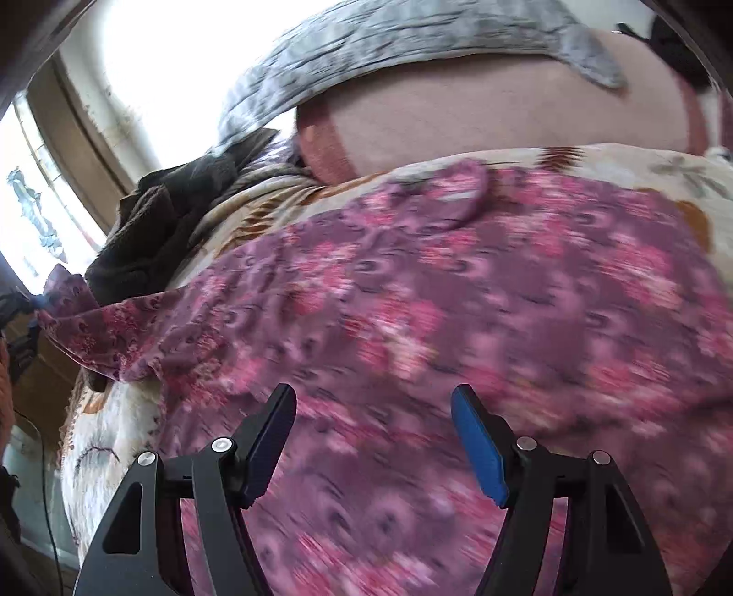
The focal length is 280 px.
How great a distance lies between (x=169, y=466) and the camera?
6.1cm

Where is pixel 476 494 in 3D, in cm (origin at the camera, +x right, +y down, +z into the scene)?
(4.8, 8.2, 10.3)

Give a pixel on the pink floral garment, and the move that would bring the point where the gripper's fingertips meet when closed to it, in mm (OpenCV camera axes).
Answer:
[458,330], offset (51, -27, 33)

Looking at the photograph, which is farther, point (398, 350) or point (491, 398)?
point (398, 350)

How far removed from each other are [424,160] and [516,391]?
36.4 centimetres

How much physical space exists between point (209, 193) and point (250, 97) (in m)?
0.225

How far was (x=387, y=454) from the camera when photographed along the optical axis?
5.21 inches

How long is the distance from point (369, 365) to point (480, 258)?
106mm

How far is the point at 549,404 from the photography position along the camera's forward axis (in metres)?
0.114

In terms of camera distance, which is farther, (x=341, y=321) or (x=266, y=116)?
(x=266, y=116)

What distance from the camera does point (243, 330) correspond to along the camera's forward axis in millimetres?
222

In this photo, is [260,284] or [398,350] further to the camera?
[260,284]

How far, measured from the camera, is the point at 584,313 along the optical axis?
13.2 cm

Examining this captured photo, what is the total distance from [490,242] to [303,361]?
0.156m

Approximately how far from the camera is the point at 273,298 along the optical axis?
0.221m

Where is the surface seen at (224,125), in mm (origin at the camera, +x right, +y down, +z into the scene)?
(-240, -310, 338)

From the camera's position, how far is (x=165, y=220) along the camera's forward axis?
1.312ft

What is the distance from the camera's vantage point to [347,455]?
139mm
